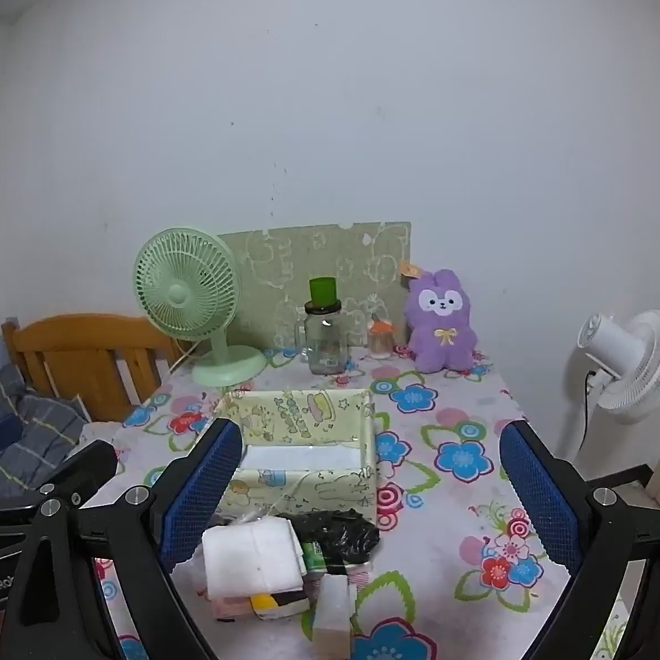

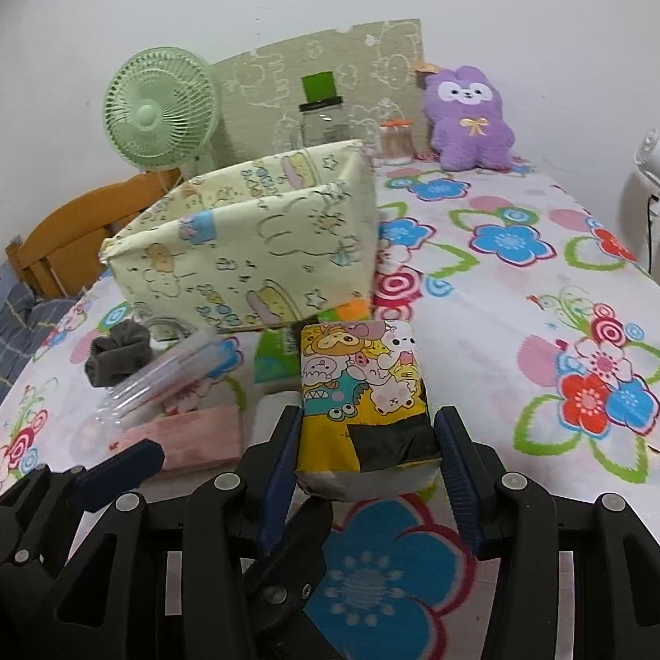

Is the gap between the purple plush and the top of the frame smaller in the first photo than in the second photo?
no
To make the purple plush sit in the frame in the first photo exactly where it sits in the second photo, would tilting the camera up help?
no
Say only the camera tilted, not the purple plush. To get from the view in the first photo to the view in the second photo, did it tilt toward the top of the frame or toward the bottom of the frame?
toward the bottom of the frame
